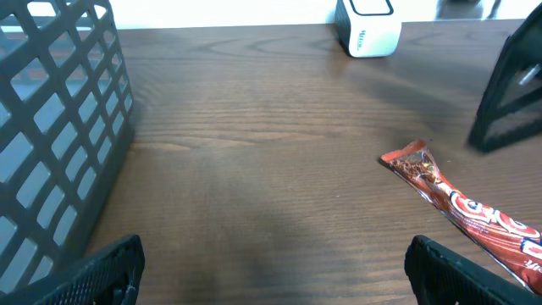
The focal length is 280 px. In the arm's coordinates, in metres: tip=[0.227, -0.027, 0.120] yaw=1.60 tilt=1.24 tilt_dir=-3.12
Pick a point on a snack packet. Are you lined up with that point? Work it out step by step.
Snack packet: at (509, 240)
Where the gripper would land if lowered straight down: below the picture
Offset right in the picture ≈ 0.203 m
Offset up in the picture ≈ 0.067 m
Picture right, in the arm's axes = (cos(yaw), sin(yaw)) = (cos(1.60), sin(1.60)) = (-0.029, 1.000)
Picture up, in the arm's axes = (-sin(yaw), cos(yaw)) = (-1.000, -0.029)
Move = offset right · picture right + offset up · picture up = 0.203 · (-0.029, 1.000) + 0.067 · (-1.000, -0.029) = (-0.073, 0.201) m
Target = tip + move = (0.227, -0.027) + (-0.073, 0.201) = (0.154, 0.174) m
Distance to move = √((-0.073)² + 0.201²) = 0.214 m
Lined up (within 0.02 m)? 0.214 ≥ 0.02, so no
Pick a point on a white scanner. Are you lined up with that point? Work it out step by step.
White scanner: at (367, 22)
Where the gripper would land if lowered straight down: below the picture
Offset right in the picture ≈ 0.150 m
Offset up in the picture ≈ 0.405 m
Picture right, in the arm's axes = (cos(yaw), sin(yaw)) = (cos(1.60), sin(1.60)) = (-0.029, 1.000)
Picture up, in the arm's axes = (-sin(yaw), cos(yaw)) = (-1.000, -0.029)
Move = offset right · picture right + offset up · picture up = 0.150 · (-0.029, 1.000) + 0.405 · (-1.000, -0.029) = (-0.409, 0.138) m
Target = tip + move = (0.227, -0.027) + (-0.409, 0.138) = (-0.182, 0.111) m
Distance to move = √((-0.409)² + 0.138²) = 0.432 m
Lined up (within 0.02 m)? 0.432 ≥ 0.02, so no
